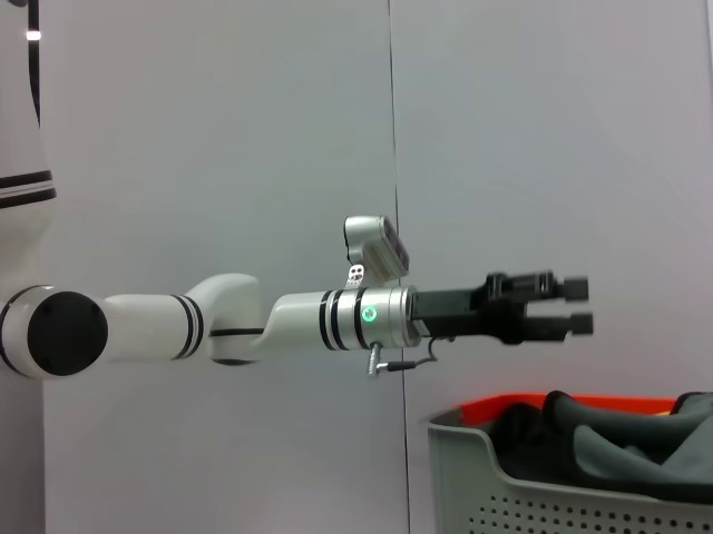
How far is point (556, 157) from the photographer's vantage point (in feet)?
2.666

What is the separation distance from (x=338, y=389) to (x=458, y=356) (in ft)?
0.481

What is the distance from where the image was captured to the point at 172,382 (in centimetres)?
76.7

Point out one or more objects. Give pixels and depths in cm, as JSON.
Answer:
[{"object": "towel", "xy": [624, 428], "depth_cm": 62.0}]

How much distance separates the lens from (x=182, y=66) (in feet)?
2.591

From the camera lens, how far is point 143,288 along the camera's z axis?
0.771 metres

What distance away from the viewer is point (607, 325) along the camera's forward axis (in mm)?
797

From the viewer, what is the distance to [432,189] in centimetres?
80.6

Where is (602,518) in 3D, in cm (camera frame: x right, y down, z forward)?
(17.3, 18.2, 49.4)

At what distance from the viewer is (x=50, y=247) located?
77.0cm

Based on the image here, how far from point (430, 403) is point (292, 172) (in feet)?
1.037

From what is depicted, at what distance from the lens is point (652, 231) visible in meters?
0.805

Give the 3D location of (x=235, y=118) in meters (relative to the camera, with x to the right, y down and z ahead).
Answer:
(-0.150, -0.177, 0.792)

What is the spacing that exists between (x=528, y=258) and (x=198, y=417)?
0.425 metres

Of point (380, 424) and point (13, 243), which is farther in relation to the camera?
point (380, 424)

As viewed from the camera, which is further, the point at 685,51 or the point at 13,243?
the point at 685,51

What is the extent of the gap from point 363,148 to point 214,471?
410mm
